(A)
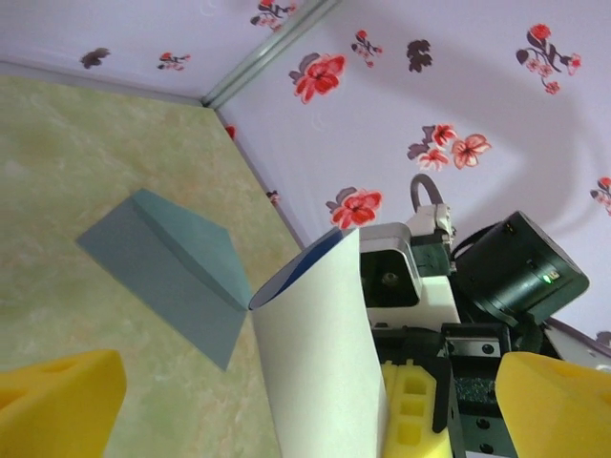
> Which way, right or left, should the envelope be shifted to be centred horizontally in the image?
Right
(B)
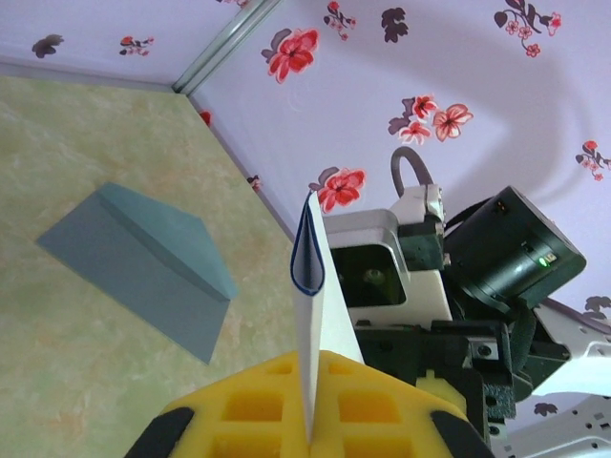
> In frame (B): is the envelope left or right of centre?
Left
